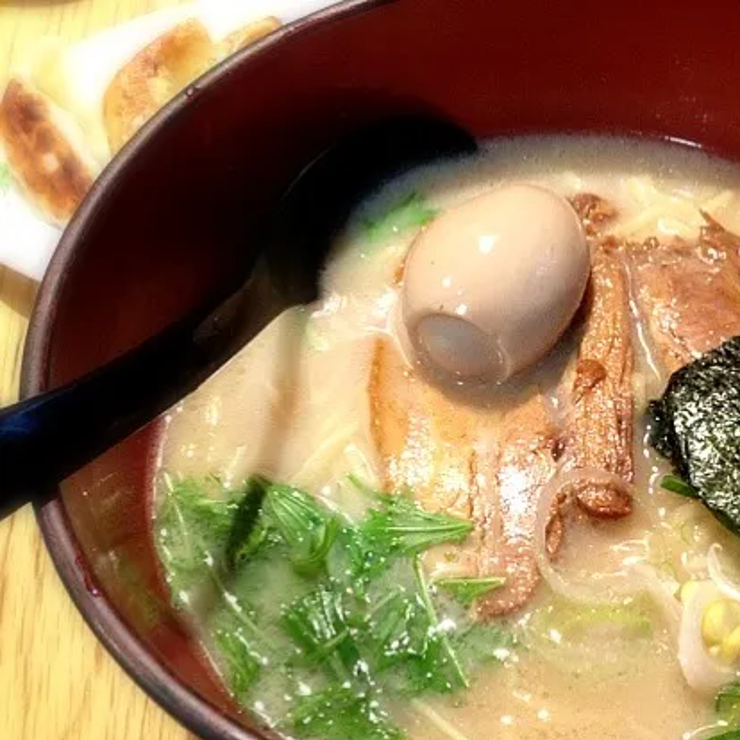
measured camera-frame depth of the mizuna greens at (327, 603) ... 33.1 cm
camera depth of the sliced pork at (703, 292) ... 37.7 cm
